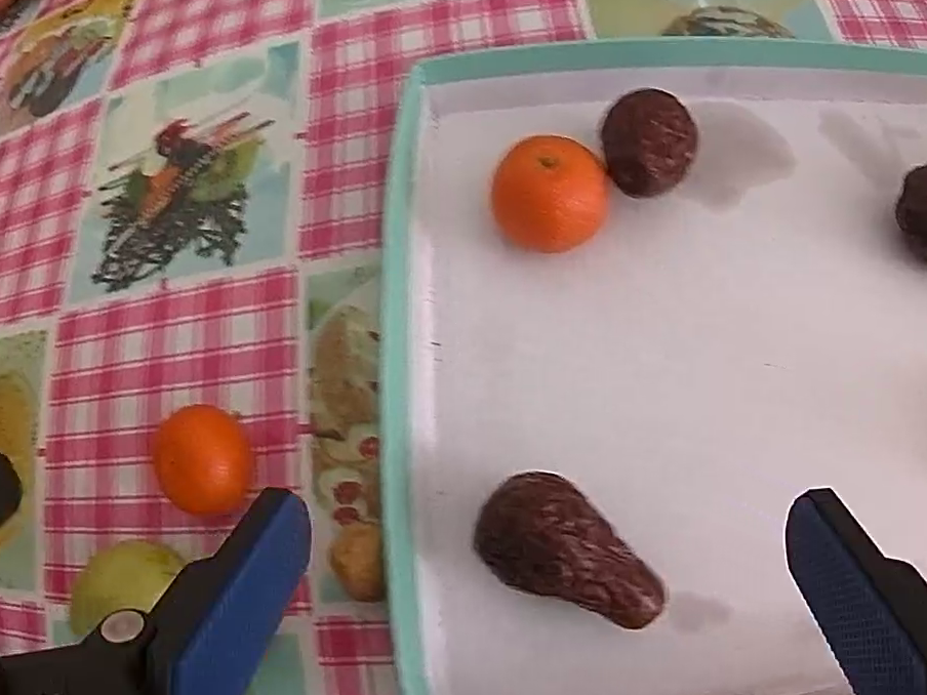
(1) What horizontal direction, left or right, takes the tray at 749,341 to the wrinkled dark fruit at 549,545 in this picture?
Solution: left
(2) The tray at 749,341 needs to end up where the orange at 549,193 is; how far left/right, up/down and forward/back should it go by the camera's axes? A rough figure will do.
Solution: left by 64 mm, then up by 44 mm, then back by 11 mm
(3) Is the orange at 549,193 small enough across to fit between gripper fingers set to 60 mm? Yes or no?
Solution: yes
